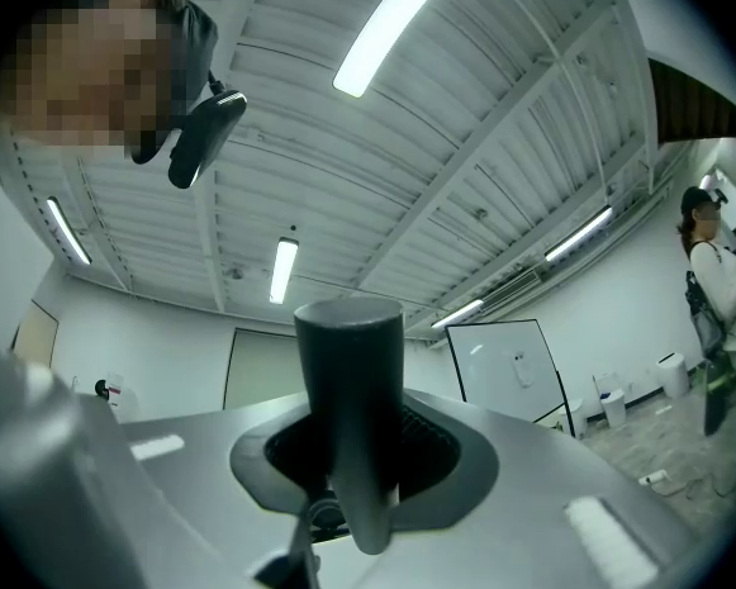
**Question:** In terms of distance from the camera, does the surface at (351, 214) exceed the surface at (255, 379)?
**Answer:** no

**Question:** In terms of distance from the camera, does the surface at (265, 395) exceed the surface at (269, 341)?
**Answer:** no

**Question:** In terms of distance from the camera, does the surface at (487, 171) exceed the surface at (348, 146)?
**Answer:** yes

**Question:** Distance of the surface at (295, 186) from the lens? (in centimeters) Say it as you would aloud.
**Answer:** one hundred fifty-two centimetres

